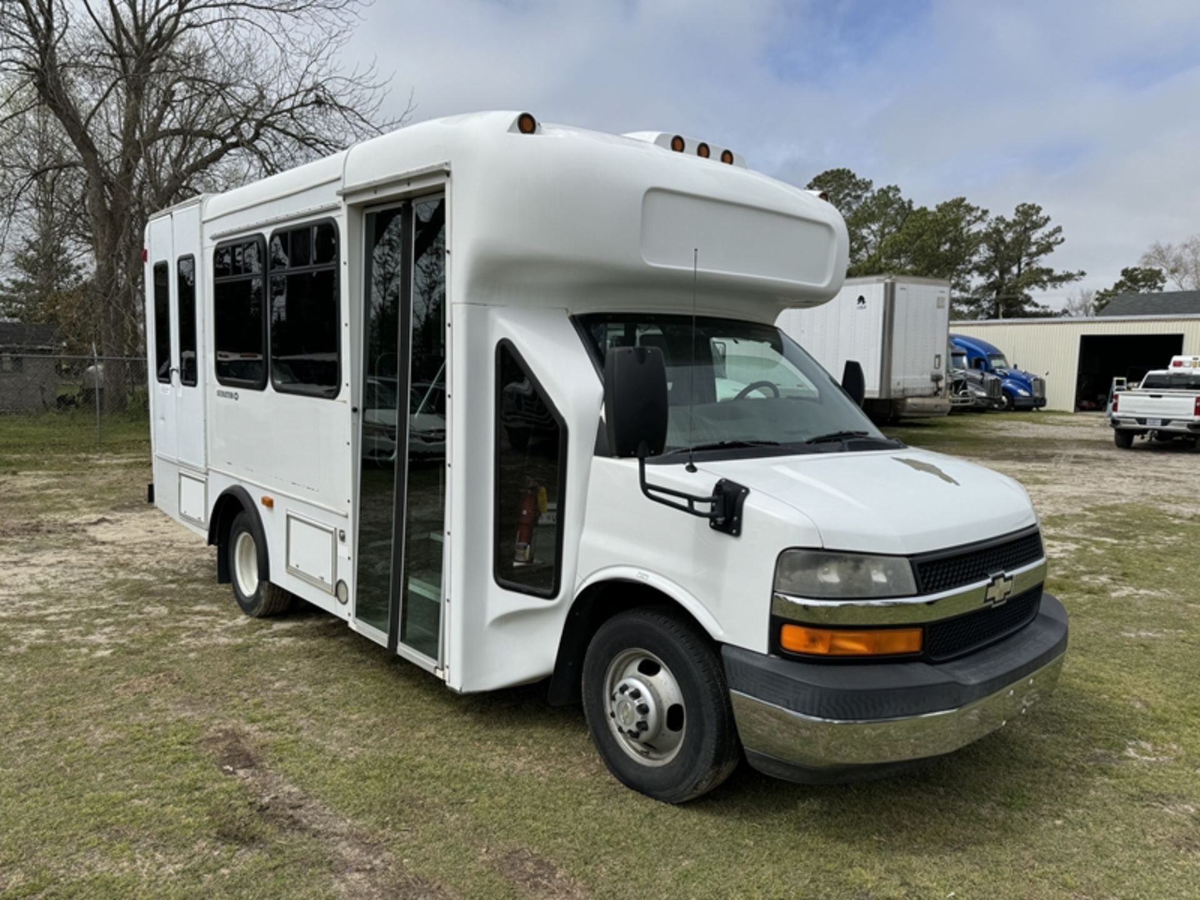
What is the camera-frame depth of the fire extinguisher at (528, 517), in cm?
397.7
